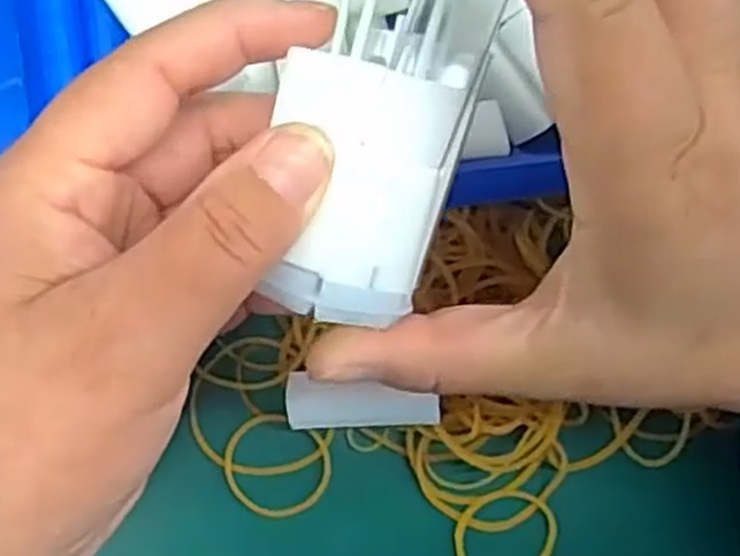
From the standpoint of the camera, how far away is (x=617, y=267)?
0.19 meters

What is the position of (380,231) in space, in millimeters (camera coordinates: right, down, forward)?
(2, -10, 193)

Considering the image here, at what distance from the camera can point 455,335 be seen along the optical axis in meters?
0.20

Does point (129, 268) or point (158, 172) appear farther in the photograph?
point (158, 172)

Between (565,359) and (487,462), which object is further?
(487,462)

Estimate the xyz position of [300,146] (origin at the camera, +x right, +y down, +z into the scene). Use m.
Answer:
(-0.014, -0.026, 0.183)

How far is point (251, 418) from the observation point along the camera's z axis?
282 mm

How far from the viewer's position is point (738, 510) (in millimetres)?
308

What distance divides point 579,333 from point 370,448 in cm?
10.8

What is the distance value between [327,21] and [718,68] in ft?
0.26

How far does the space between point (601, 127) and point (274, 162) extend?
63 mm

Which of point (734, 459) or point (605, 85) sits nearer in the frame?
point (605, 85)

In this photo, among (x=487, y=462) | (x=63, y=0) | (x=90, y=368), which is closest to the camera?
(x=90, y=368)

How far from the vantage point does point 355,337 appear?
7.93 inches

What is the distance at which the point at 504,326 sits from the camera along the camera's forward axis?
0.20m

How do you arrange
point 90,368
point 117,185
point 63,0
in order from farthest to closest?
point 63,0
point 117,185
point 90,368

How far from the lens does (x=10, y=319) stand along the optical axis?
16.7cm

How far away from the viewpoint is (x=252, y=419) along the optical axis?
11.11 inches

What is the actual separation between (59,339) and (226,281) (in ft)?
0.11

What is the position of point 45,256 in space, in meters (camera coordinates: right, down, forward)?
(-0.064, -0.004, 0.174)

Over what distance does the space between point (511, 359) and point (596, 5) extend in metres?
0.08

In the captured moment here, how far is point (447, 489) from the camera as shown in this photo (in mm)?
296

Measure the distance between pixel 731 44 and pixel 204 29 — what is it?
0.342ft
